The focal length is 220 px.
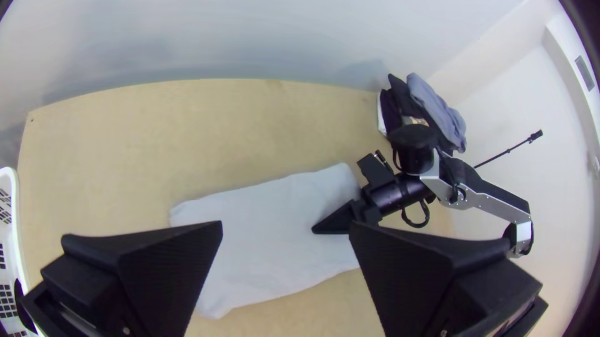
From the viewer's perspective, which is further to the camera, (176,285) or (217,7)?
(217,7)

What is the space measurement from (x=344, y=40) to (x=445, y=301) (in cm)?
68.5

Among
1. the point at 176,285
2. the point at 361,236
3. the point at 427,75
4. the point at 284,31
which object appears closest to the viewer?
the point at 176,285

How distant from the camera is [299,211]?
374 millimetres

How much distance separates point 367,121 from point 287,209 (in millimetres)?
383

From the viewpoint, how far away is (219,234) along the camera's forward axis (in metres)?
0.100

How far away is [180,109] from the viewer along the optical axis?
0.347m

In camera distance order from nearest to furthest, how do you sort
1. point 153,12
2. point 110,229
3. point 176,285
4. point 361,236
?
point 176,285
point 361,236
point 110,229
point 153,12

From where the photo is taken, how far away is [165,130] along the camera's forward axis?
32.2 centimetres

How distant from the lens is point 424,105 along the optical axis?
0.500m

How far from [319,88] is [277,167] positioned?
0.913 feet

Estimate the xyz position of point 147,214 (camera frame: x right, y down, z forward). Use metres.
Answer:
(-0.202, 0.062, 0.267)

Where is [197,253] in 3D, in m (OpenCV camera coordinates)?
(-0.036, 0.033, 0.078)

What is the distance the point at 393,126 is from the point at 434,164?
317 mm

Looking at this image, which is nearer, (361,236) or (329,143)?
(361,236)

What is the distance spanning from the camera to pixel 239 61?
1.701 feet

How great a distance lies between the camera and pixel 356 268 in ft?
1.256

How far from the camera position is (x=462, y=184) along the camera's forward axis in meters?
0.245

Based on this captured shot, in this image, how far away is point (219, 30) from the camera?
15.86 inches

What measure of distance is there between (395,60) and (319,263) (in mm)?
788

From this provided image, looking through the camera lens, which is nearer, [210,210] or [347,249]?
[210,210]

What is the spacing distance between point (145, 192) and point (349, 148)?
1.438 feet

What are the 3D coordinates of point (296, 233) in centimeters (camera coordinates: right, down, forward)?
(2.0, 10.4, 35.7)
